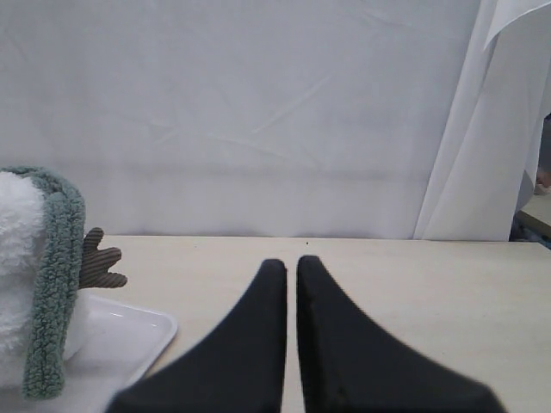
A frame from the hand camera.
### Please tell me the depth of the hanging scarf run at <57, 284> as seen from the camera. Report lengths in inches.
roughly 11.3 inches

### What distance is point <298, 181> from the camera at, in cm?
roughly 71.8 centimeters

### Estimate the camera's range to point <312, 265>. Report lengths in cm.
roughly 11.0 centimeters

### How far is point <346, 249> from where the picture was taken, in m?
roughly 0.719 meters

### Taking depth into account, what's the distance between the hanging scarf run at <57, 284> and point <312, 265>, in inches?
roughly 9.4 inches

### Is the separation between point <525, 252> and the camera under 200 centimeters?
yes

